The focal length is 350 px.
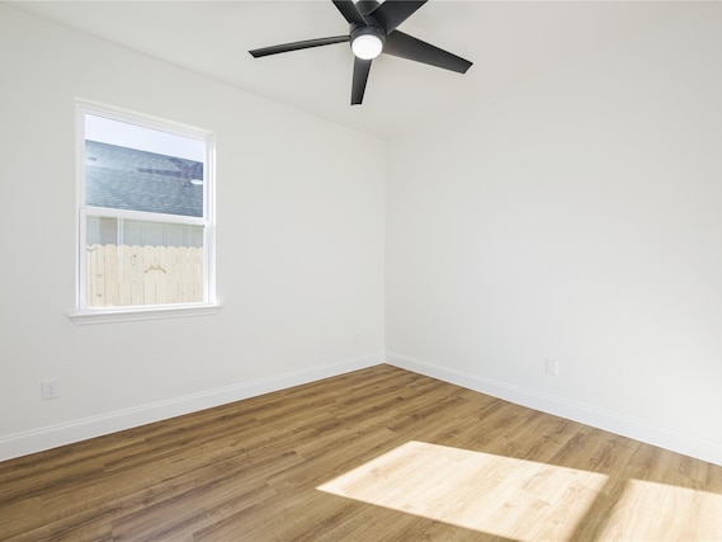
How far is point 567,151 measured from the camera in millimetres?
2766

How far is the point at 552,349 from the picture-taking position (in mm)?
2855

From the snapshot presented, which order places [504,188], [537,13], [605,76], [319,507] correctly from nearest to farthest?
[319,507] → [537,13] → [605,76] → [504,188]

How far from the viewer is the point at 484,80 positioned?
2.96 m

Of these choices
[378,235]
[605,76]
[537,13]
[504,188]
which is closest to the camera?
[537,13]

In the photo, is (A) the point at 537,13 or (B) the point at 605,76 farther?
(B) the point at 605,76

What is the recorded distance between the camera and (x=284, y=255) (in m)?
3.35

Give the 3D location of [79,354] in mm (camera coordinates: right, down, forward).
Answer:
(-1897, 564, 2302)

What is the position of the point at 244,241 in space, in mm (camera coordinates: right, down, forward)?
(-1043, -261, 3075)

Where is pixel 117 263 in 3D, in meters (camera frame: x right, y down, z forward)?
(-1.78, -0.06, 2.50)

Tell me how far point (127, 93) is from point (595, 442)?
409 cm

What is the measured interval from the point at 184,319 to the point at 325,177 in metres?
1.95

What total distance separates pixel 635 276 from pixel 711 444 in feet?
3.59

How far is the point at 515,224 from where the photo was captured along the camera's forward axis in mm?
3074

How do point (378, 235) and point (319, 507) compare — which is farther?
point (378, 235)

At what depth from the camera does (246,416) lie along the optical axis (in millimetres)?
2700

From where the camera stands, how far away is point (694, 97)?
2218 millimetres

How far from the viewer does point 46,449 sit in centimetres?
217

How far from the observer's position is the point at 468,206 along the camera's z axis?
342cm

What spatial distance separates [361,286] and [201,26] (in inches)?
108

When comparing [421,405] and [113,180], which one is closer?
[113,180]

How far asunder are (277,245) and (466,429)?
223cm

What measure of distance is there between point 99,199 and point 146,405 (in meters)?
1.54
